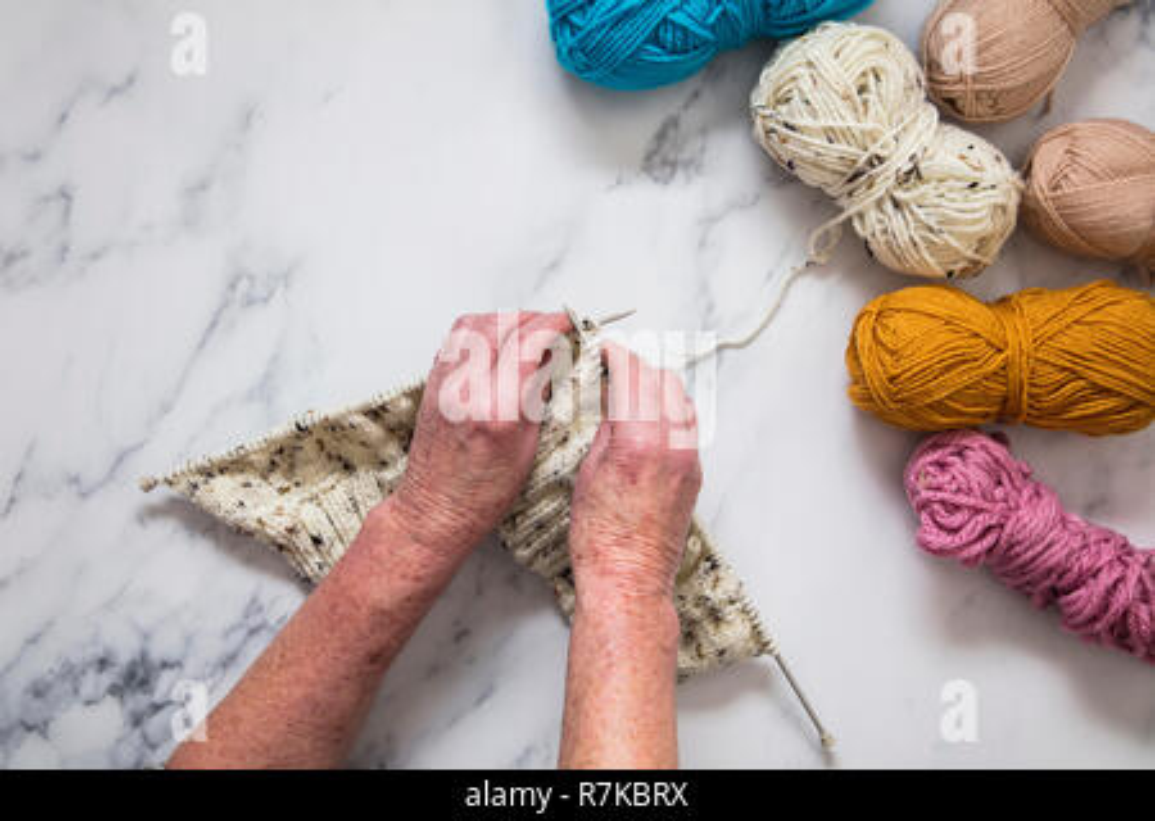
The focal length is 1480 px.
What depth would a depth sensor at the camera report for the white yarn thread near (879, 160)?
approximately 31.4 in
